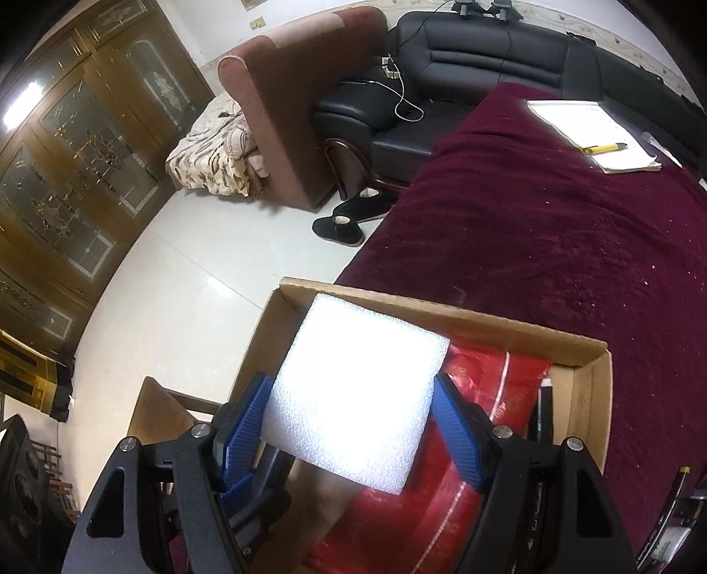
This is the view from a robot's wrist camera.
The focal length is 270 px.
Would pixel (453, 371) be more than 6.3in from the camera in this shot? Nope.
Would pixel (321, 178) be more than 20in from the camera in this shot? Yep.
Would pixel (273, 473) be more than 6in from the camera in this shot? Nope.
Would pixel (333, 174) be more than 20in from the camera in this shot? Yep.
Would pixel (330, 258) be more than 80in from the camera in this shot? Nope.
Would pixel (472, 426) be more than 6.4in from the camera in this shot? Nope.
